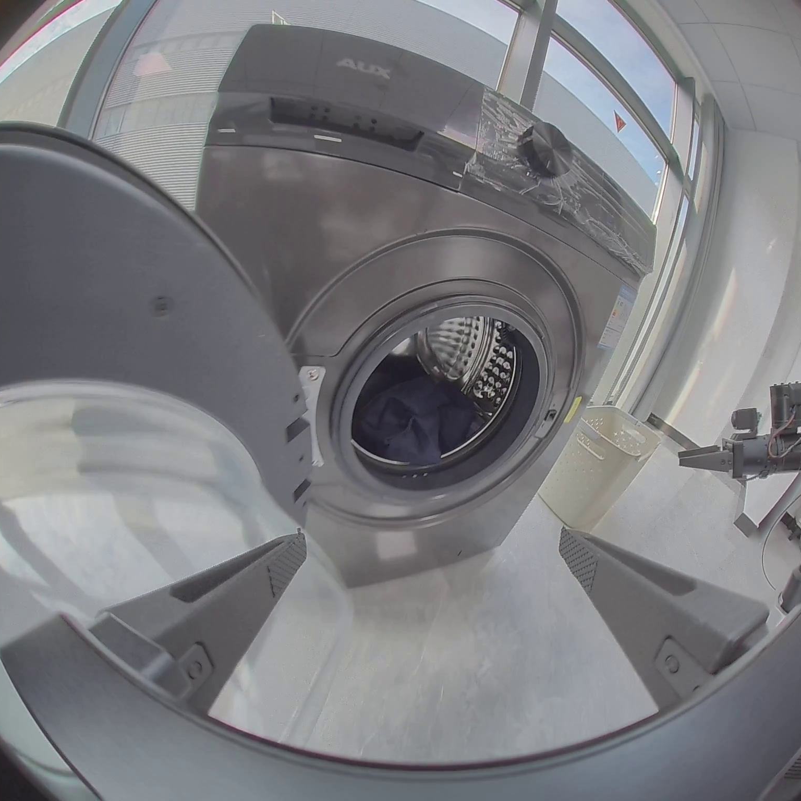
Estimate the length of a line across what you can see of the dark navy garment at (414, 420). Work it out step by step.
Real span ≈ 16.0 cm
Opposite edges: (388, 387), (441, 455)
Apparent span = √((441 - 388)² + (455 - 387)²) = 86 px
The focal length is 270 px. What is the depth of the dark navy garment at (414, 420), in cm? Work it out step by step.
Depth = focal length × real span / apparent span = 270 × 16.0 / 86 = 50.2 cm
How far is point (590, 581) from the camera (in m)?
0.071
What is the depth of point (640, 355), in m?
1.693
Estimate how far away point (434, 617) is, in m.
0.503
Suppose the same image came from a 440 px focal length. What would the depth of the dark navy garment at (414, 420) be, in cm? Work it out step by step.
Depth = focal length × real span / apparent span = 440 × 16.0 / 86 = 81.9 cm
